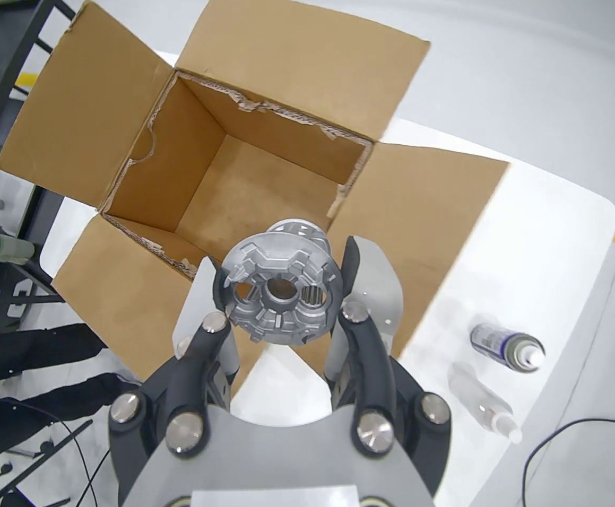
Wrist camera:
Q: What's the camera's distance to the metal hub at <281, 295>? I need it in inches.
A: 4.7in
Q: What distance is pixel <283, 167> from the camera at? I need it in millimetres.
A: 453mm
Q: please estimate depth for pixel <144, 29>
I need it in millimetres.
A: 1370mm
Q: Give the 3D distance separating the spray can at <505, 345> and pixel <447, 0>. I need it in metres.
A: 1.533m
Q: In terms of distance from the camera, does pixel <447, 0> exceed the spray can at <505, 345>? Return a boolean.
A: true
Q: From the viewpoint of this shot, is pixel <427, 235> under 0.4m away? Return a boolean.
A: true
